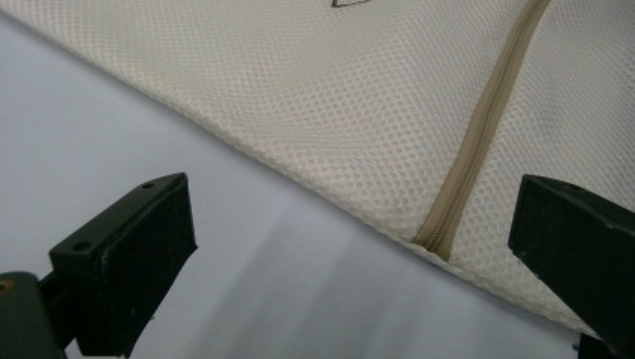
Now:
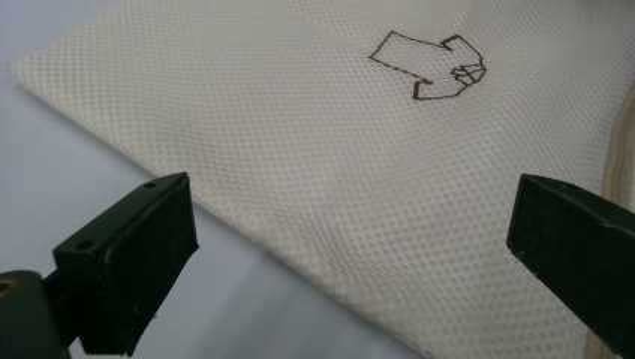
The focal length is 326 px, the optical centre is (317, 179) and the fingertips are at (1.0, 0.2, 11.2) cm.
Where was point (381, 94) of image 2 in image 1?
[302, 2]
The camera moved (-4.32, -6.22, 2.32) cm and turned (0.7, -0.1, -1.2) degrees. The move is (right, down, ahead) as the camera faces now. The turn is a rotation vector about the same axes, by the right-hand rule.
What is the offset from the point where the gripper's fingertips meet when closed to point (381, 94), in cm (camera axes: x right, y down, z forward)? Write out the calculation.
Same point in image 1: (302, 2)
Lens distortion: small
With the camera's turn undone = (302, 2) rotated by (-0.7, 0.1, 1.2) degrees = (306, 7)
Disparity in y = 7 - 94 = -87 px
Pixels from centre = 7 - 179 = -172 px
Depth = (focal length · move down - pixels from centre · move ahead) / disparity = (326 · (-6.22) - (-172) · 2.32) / (-87) = (-2027.72 - (-399.04)) / (-87) = -1628.68 / (-87) = 18.7 cm
Right of the camera = (x - centre x) · depth / focal length = (381 - 317) · 18.7 / 326 = 3.7 cm
Down from the camera = (y - centre y) · depth / focal length = (94 - 179) · 18.7 / 326 = -4.9 cm
From the fingertips = (right, down, depth) - fingertips = (3.7, -4.9, 18.7) - (1.0, 0.2, 11.2) = (2.7, -5.1, 7.5) cm
Between the fingers? no
